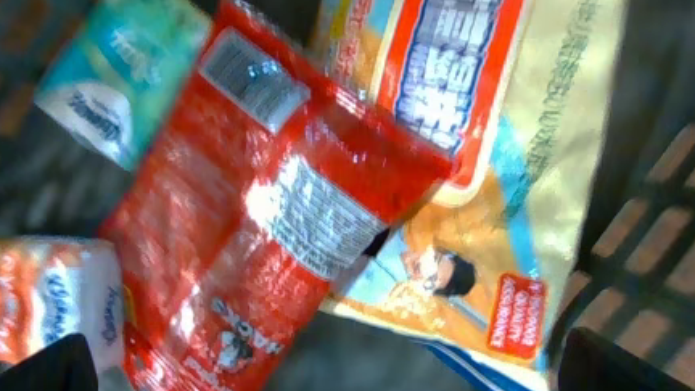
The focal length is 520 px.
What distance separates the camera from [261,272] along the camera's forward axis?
0.20 metres

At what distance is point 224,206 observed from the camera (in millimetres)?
202

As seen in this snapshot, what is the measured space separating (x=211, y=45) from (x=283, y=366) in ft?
0.48

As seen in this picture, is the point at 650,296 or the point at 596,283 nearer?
the point at 650,296

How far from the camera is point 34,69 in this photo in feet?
0.70

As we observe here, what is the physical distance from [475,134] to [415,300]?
6.6cm

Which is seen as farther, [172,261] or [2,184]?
[2,184]

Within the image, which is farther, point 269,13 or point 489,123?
point 269,13

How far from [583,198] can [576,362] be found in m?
0.12

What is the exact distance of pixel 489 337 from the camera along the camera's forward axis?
191 millimetres

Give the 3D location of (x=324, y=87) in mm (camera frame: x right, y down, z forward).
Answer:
(-9, -41, 199)

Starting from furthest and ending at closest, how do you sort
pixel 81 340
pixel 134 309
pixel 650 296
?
1. pixel 134 309
2. pixel 650 296
3. pixel 81 340

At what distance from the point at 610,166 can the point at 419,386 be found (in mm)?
129

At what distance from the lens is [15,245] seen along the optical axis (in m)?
0.21

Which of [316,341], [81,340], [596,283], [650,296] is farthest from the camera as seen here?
[316,341]

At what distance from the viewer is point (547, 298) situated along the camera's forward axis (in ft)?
0.62

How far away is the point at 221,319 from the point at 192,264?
0.080 feet

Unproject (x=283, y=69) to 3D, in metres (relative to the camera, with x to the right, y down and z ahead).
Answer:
(-0.025, -0.048, 0.199)

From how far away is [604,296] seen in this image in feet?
0.63

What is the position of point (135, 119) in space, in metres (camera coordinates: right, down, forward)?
(-0.090, -0.032, 0.217)

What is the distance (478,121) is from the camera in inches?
7.44

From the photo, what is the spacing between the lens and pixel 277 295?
198mm
